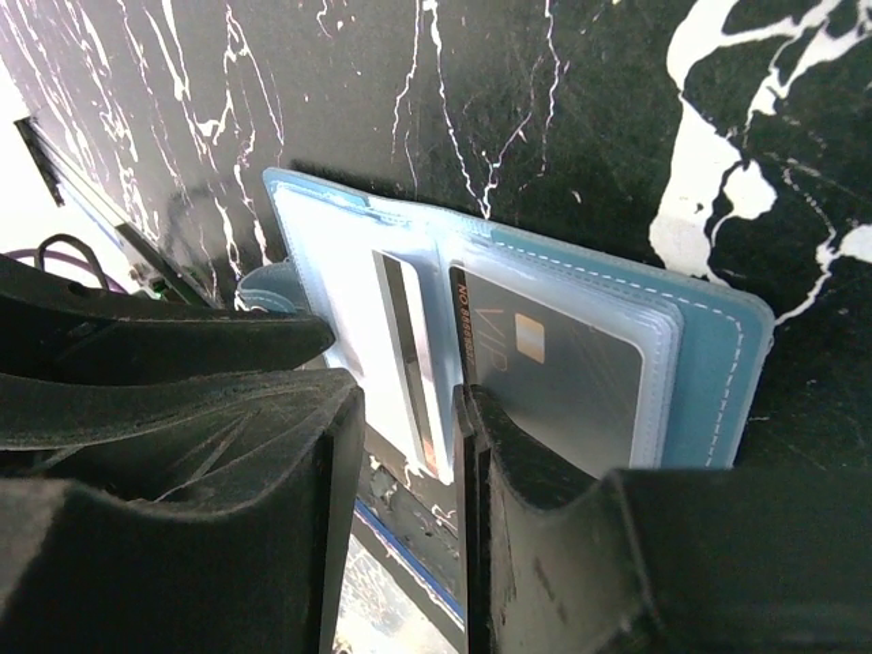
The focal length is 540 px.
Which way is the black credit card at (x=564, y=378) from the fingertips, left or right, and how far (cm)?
Maybe 3.6 cm right.
